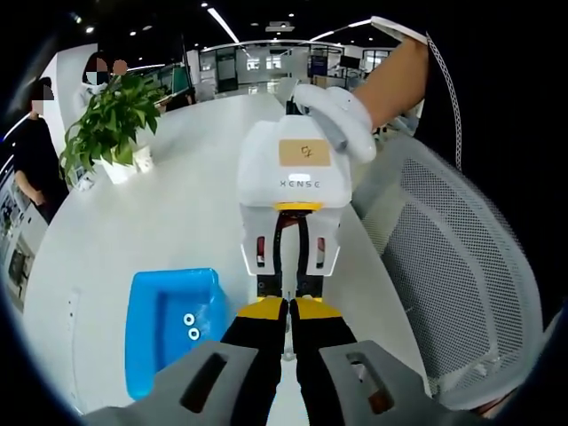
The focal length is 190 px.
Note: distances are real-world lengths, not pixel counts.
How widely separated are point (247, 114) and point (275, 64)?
180.79 inches

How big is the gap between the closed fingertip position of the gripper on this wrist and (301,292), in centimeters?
4.1

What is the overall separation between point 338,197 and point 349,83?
4950 millimetres

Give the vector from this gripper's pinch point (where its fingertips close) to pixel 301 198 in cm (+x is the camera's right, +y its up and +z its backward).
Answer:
(0.4, 6.6, 2.2)

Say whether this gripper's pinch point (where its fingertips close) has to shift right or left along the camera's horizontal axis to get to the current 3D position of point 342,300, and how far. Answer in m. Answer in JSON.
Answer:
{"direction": "right", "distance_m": 0.065}

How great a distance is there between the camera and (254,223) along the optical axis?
155mm

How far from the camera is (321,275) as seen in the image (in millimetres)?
156

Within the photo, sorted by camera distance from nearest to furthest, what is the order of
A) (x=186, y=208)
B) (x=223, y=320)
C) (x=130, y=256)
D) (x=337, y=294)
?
(x=223, y=320) < (x=337, y=294) < (x=130, y=256) < (x=186, y=208)

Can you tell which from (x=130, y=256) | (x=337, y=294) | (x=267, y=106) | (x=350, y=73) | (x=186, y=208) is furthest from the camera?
(x=350, y=73)

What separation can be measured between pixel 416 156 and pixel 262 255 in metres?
0.263

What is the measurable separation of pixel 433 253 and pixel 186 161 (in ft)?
1.968

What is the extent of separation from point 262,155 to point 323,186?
0.035 m

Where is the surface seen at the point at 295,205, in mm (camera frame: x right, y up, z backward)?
(4, 4, -98)

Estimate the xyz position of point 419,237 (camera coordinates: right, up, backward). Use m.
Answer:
(0.195, -0.035, -0.226)

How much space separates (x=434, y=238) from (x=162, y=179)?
58.9 centimetres

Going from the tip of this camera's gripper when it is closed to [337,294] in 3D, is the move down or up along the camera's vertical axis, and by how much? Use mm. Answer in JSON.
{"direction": "down", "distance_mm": 43}

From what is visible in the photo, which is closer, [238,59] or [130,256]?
[130,256]

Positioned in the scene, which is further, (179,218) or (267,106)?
(267,106)

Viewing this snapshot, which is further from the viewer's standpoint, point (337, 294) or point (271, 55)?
point (271, 55)

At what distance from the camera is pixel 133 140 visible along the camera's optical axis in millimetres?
360

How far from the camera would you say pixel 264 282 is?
0.156 meters

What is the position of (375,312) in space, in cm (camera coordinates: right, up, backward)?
(11.1, -12.4, -19.3)

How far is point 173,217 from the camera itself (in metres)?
0.314

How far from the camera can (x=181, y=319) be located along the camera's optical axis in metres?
0.183

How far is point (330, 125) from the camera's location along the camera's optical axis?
93 mm

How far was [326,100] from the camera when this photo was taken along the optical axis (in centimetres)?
8.8

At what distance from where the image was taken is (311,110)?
98mm
